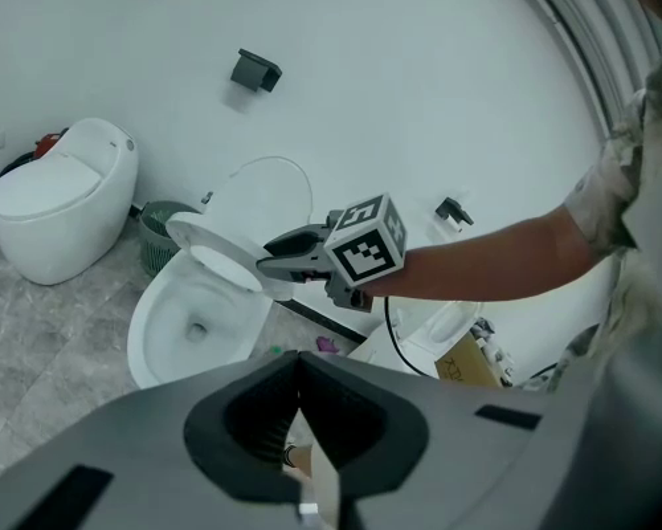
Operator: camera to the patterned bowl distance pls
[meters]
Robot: I don't see any patterned bowl in this image.
Operator: Find the green basket. Give the pixel, then the depth in meters.
Robot: (156, 236), 0.645 metres
Operator: Which of the lid at (269, 196) and the spot at pixel (344, 239) is at the greater distance from the camera?
Robot: the lid at (269, 196)
Operator: Estimate how far from the lens the spot at pixel (156, 157) is. [meters]
Robot: 0.730 metres
